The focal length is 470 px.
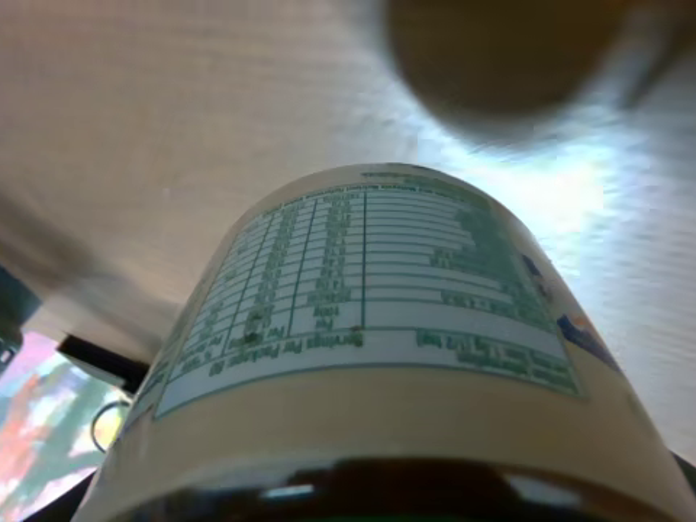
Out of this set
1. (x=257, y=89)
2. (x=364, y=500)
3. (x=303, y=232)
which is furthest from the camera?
(x=257, y=89)

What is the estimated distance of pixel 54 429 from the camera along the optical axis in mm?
990

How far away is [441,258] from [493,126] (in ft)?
0.18

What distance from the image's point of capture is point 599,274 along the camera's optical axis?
128 millimetres

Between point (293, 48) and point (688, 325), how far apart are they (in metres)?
0.13

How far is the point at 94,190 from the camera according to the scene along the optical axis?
21.9 centimetres

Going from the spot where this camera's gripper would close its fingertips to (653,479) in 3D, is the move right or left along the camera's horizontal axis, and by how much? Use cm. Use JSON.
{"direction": "right", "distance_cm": 2.8}

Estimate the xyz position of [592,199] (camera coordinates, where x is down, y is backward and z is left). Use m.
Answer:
(-0.015, -0.109, -0.058)

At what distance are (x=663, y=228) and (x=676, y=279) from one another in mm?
19

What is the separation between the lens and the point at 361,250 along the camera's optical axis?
66 mm

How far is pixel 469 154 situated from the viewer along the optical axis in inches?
4.50

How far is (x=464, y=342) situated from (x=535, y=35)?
0.215 feet

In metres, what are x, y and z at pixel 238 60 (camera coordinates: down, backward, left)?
(-0.051, -0.121, 0.028)

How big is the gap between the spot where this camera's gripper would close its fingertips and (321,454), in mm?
55

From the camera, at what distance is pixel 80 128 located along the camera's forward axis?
0.591ft

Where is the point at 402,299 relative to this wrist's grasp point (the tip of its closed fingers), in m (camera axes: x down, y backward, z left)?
(-0.030, 0.037, -0.003)

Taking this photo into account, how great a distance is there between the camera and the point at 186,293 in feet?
0.92

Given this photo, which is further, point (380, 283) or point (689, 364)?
point (689, 364)

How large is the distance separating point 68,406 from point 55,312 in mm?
649

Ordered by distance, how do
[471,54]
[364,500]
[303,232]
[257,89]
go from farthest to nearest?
[257,89] → [471,54] → [303,232] → [364,500]

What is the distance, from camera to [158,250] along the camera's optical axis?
0.24m

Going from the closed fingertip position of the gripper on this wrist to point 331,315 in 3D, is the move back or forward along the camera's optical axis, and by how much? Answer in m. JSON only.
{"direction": "back", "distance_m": 0.038}

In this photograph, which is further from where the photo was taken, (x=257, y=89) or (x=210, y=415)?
(x=257, y=89)

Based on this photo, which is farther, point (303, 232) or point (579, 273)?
point (579, 273)

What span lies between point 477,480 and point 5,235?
387mm

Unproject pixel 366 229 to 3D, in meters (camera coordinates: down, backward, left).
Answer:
(-0.005, -0.069, -0.003)

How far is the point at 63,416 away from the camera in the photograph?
99.8 cm
